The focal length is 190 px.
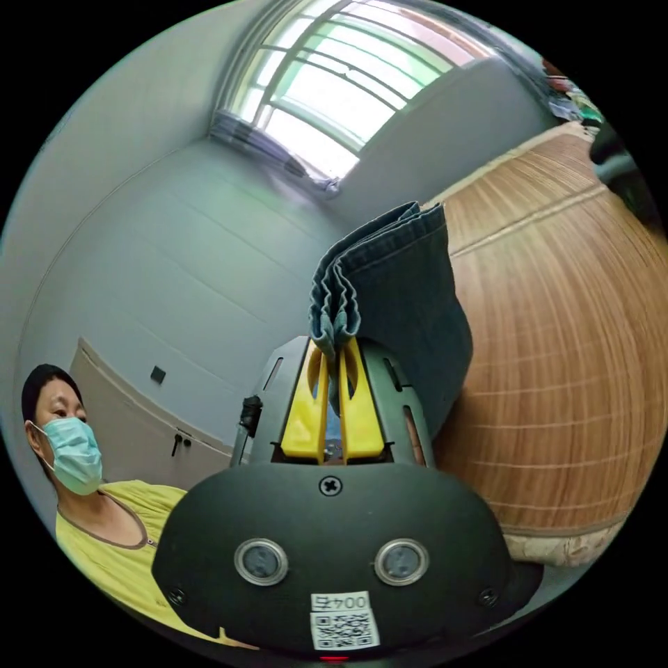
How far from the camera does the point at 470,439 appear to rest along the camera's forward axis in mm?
323

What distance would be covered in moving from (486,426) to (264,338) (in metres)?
1.575

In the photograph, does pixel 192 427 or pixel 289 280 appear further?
pixel 289 280

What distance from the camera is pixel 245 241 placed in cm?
149.9

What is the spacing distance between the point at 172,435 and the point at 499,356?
75.18 inches

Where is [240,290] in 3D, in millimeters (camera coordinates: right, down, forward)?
(-779, -413, 1477)

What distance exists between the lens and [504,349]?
0.361 m

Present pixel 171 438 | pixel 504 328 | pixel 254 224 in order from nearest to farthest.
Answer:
pixel 504 328 → pixel 171 438 → pixel 254 224

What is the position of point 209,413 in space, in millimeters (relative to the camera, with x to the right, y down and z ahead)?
(-986, 580, 1280)

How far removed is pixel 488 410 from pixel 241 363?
156.7 centimetres

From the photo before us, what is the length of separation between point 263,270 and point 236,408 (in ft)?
3.953

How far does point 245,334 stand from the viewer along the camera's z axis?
1491 millimetres

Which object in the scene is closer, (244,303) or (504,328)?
(504,328)

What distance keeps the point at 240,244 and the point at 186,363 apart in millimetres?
1084

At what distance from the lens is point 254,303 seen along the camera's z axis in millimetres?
1542

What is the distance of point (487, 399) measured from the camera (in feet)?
1.120

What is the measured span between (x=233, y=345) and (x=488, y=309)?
5.223 ft

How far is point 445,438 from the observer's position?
37.2 cm

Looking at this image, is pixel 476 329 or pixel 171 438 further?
pixel 171 438

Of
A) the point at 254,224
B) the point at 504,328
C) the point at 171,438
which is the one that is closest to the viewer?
the point at 504,328

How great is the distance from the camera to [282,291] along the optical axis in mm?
1693

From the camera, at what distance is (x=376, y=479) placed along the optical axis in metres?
0.046

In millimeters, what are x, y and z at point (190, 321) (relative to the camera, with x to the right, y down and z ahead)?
(-1093, -139, 1234)
